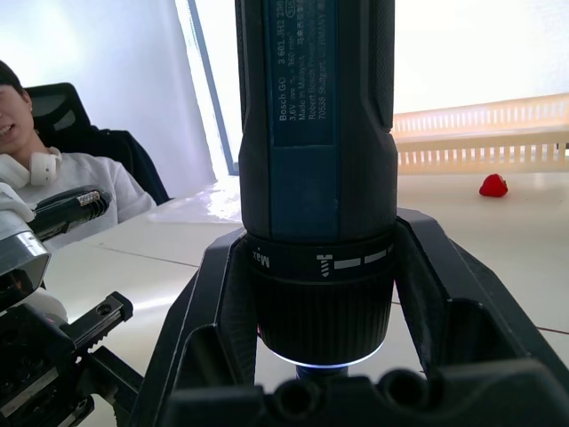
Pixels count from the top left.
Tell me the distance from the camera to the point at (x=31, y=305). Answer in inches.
approx. 5.7 inches
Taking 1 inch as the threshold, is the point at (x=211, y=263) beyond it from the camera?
yes
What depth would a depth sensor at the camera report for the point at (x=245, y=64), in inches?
approx. 2.8 inches
